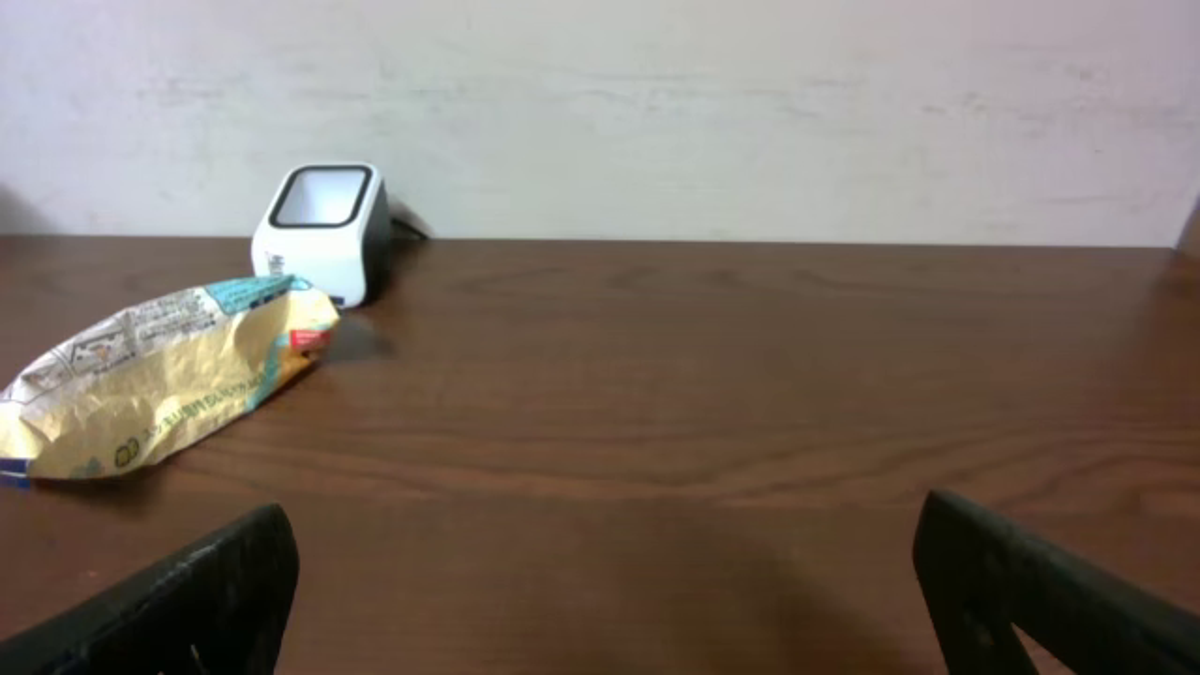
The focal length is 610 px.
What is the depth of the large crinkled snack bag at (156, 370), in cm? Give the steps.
True size ≈ 8.2 cm
Edge pixels: (126, 309), (192, 442)
Size in the image = √((192 - 126)² + (442 - 309)²) = 148 px
Distance = focal length × true size / size in the image = 610 × 8.2 / 148 = 33.8 cm
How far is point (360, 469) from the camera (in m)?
0.338
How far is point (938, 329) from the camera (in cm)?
45.8
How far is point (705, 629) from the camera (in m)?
0.255
